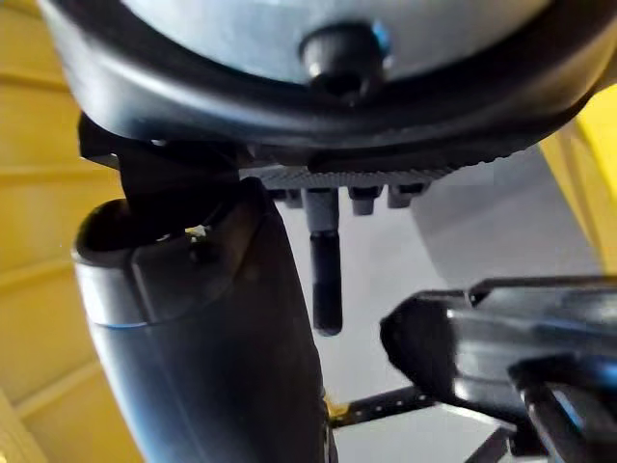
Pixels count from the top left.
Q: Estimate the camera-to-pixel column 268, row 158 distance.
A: Relative to the camera, pixel column 268, row 158 sits at a depth of 2.7 in.
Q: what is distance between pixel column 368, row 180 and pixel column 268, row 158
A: Taking depth into account, pixel column 368, row 180 and pixel column 268, row 158 are 1.1 in apart.
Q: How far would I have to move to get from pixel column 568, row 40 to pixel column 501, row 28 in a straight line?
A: The Euclidean distance from pixel column 568, row 40 to pixel column 501, row 28 measures 0.4 in.
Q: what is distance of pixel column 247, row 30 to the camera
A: Measured from the camera, pixel column 247, row 30 is 1.7 in away.
